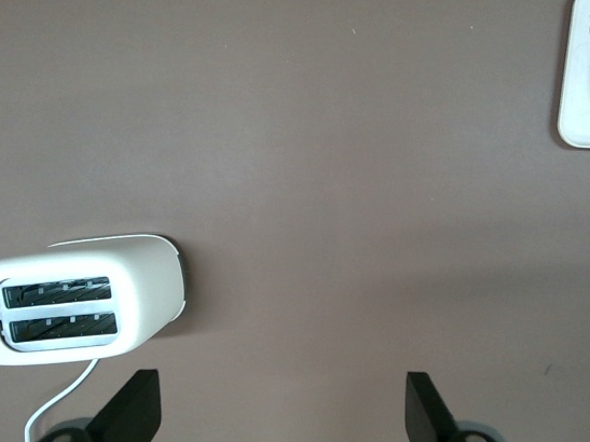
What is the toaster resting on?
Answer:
The toaster is on a plain brownish-grey surface.
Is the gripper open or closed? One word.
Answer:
Open
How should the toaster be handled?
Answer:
Grip it gently by its outer sides, keeping clear of the slots and the cord.
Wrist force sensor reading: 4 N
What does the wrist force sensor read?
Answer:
The wrist force sensor reads 4 N.
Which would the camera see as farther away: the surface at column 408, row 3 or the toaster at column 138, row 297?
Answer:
the surface at column 408, row 3
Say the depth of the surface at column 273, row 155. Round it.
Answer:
61 centimeters
